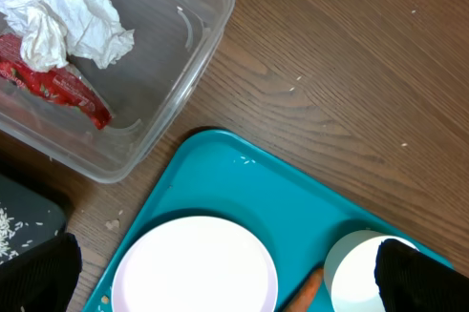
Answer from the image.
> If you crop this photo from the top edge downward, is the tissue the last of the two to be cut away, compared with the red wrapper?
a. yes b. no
b. no
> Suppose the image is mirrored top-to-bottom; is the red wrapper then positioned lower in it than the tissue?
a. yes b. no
b. no
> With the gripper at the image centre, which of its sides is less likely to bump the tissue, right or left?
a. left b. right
b. right
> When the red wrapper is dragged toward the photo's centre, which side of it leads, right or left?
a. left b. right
b. right
